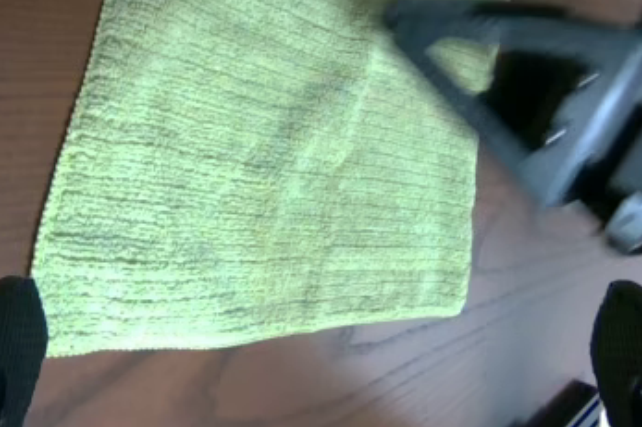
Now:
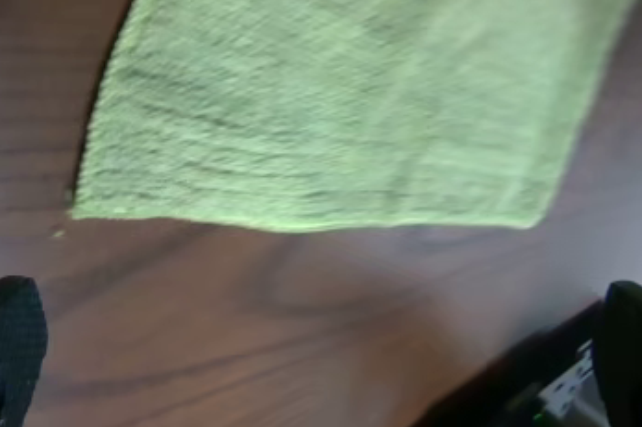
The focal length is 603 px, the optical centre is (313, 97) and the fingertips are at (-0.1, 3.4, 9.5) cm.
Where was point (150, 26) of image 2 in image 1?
[67, 197]
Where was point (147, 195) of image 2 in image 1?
[84, 332]
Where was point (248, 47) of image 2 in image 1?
[147, 199]
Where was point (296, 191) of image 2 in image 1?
[213, 309]
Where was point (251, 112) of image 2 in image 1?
[159, 248]
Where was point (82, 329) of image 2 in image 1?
out of view
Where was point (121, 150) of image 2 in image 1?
[57, 297]
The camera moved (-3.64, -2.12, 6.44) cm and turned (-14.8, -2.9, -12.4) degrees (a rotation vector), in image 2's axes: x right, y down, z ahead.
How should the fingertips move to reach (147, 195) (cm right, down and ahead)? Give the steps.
Same point in image 1: (84, 332)
Lens distortion: small
Corrected for the turn = (84, 332) rotated by (14.8, 2.9, 12.4) degrees = (104, 118)
Disparity in y = 118 - 195 = -77 px
Pixels from centre = 118 - 97 = 21 px
Depth = (focal length × move down - pixels from centre × move ahead) / disparity = (603 × (-2.12) - 21 × 6.44) / (-77) = (-1278.36 - 135.24) / (-77) = -1413.6 / (-77) = 18.4 cm
Right of the camera = (x - centre x) × depth / focal length = (147 - 313) × 18.4 / 603 = -5.1 cm
Down from the camera = (y - centre y) × depth / focal length = (195 - 97) × 18.4 / 603 = 3.0 cm
Offset = (right, down, depth) - fingertips = (-5.1, 3.0, 18.4) - (-0.1, 3.4, 9.5) = (-5.0, -0.4, 8.9) cm
Between the fingers? no
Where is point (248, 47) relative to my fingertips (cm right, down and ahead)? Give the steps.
Same point in image 1: (147, 199)
Lens distortion: small
Corrected for the turn = (147, 199) rotated by (14.8, 2.9, 12.4) degrees = (179, 9)
Disparity in x = 179 - 248 = -69 px
Pixels from centre = 179 - 313 = -134 px
Depth = (focal length × move right - pixels from centre × move ahead) / disparity = (603 × (-3.64) - (-134) × 6.44) / (-69) = (-2194.92 - (-862.96)) / (-69) = -1331.96 / (-69) = 19.3 cm
Right of the camera = (x - centre x) × depth / focal length = (248 - 313) × 19.3 / 603 = -2.1 cm
Down from the camera = (y - centre y) × depth / focal length = (47 - 97) × 19.3 / 603 = -1.6 cm
Offset = (right, down, depth) - fingertips = (-2.1, -1.6, 19.3) - (-0.1, 3.4, 9.5) = (-2.0, -5.0, 9.8) cm
Between the fingers? no
